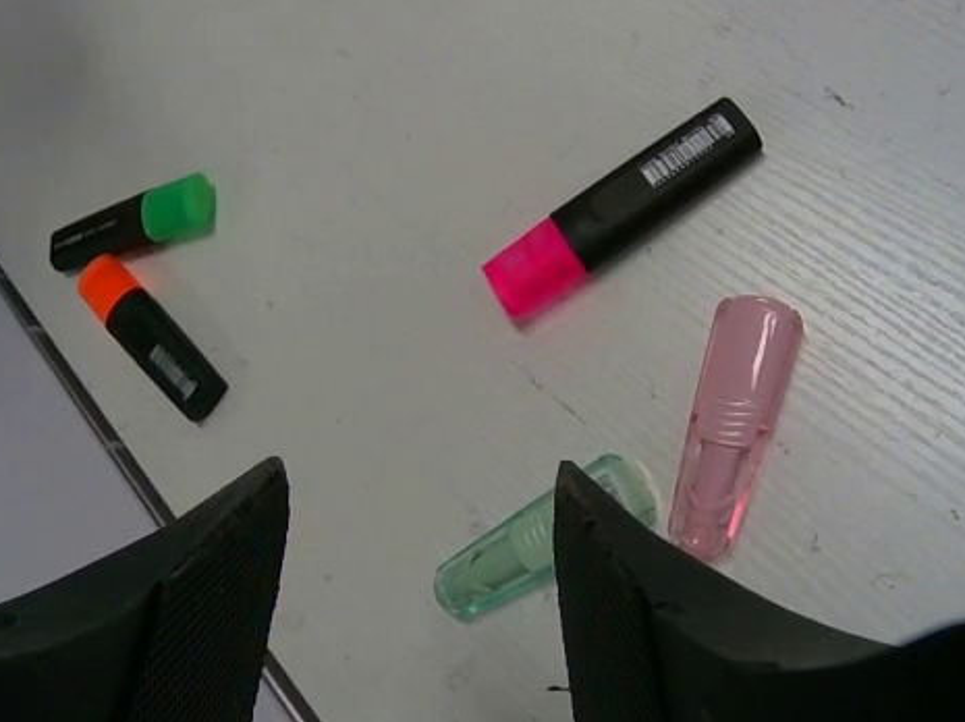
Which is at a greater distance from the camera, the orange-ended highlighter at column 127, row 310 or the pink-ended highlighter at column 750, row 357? The orange-ended highlighter
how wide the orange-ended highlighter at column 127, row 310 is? 1.0 inches
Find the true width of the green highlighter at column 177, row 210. 1.0 inches
